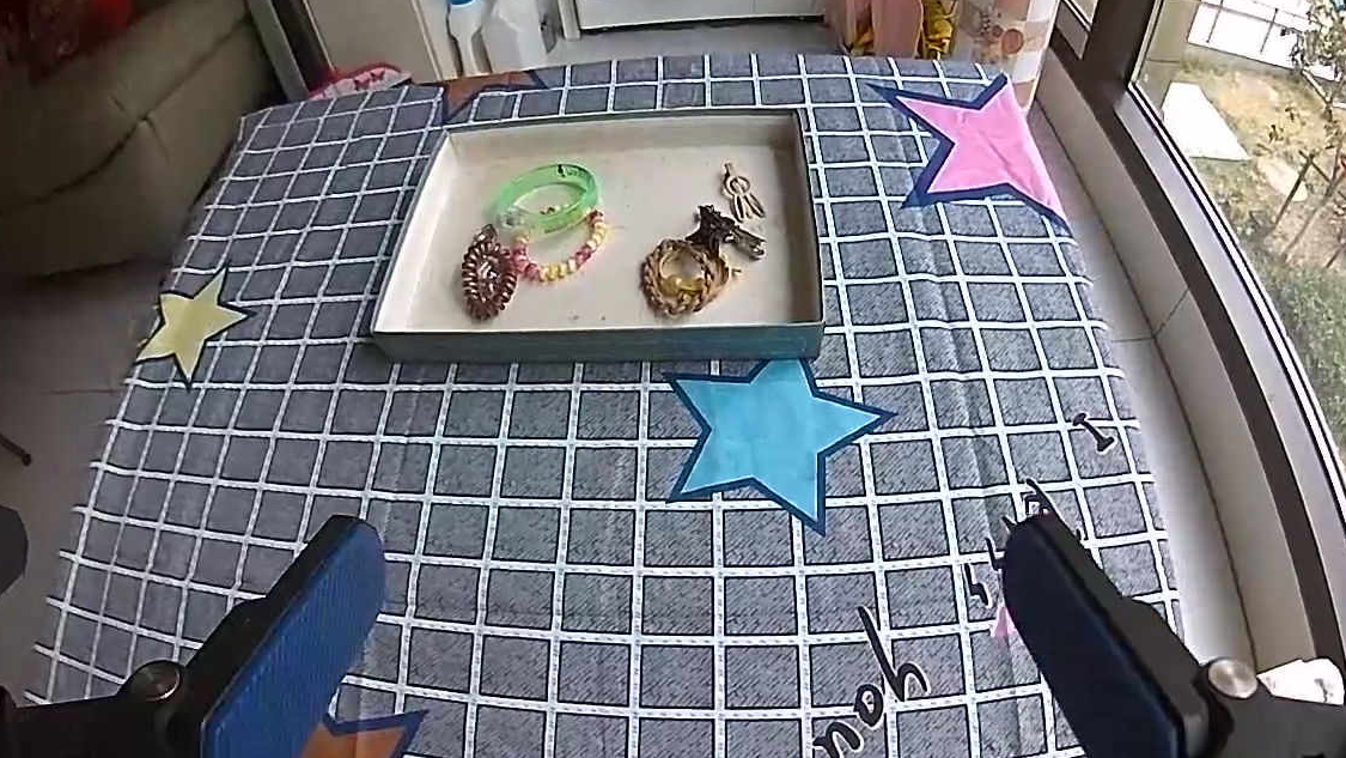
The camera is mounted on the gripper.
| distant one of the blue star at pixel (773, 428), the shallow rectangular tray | The shallow rectangular tray. |
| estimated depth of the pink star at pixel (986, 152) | 56 cm. |
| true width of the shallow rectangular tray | 30 cm. |
